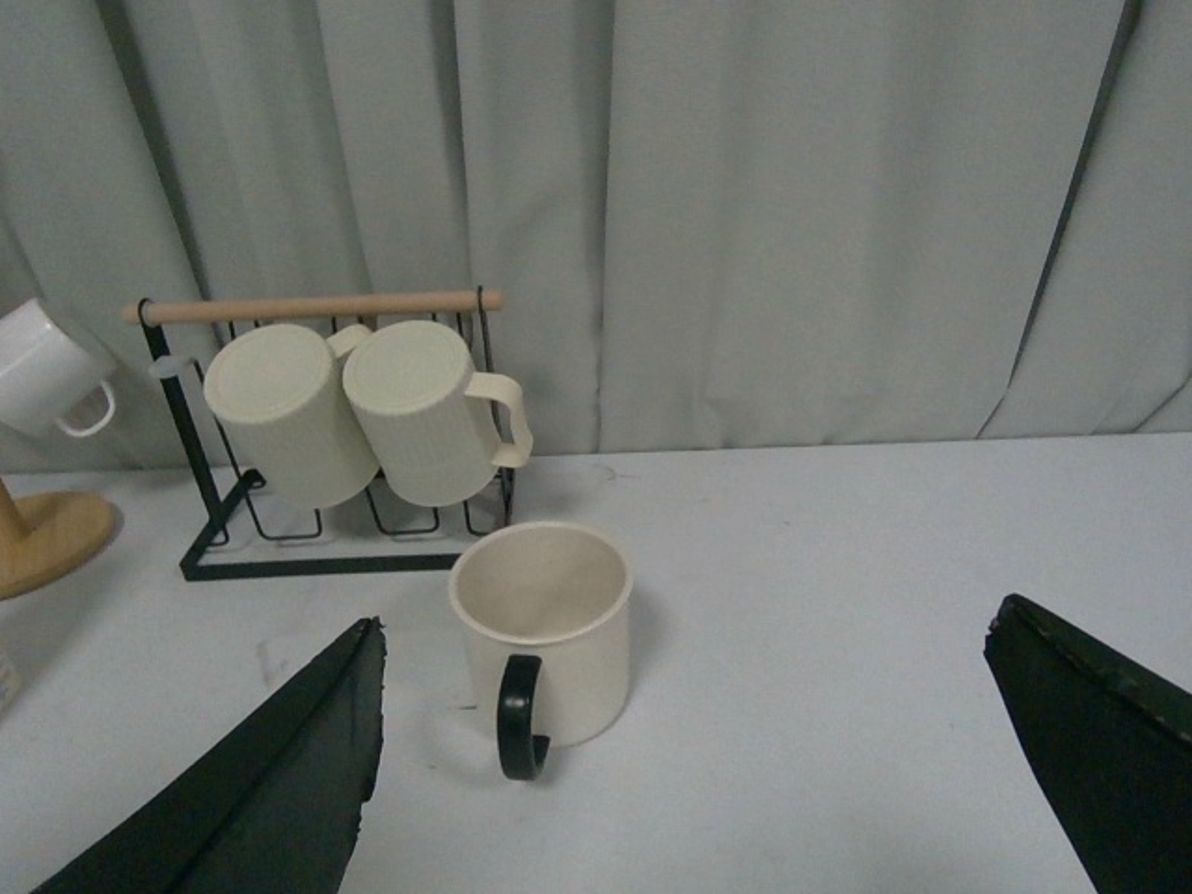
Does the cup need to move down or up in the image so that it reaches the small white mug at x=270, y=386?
Up.
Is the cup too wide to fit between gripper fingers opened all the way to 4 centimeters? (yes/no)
Yes.
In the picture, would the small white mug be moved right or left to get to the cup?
Right.
